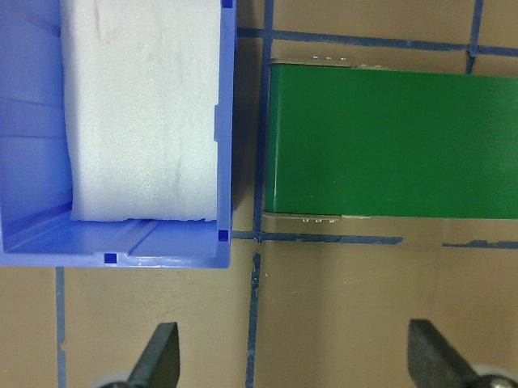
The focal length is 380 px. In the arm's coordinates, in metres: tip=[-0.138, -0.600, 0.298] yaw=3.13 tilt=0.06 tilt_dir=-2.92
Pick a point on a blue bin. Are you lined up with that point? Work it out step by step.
Blue bin: at (38, 234)
Where the gripper would land: (258, 218)
Offset right in the image ≈ -0.216 m
Offset up in the image ≈ 0.004 m
Image right, in the arm's axes = (cos(yaw), sin(yaw)) = (cos(3.13), sin(3.13)) = (-1.000, 0.012)
Image up, in the arm's axes = (-sin(yaw), cos(yaw)) = (-0.012, -1.000)
Move = offset right × image right + offset up × image up = -0.216 × (-1.000, 0.012) + 0.004 × (-0.012, -1.000) = (0.216, -0.007) m
Goal = tip + move = (-0.138, -0.600) + (0.216, -0.007) = (0.078, -0.607) m
Length of the move = √(0.216² + (-0.007)²) = 0.216 m
Lined up (within 0.02 m)? 0.216 ≥ 0.02, so no
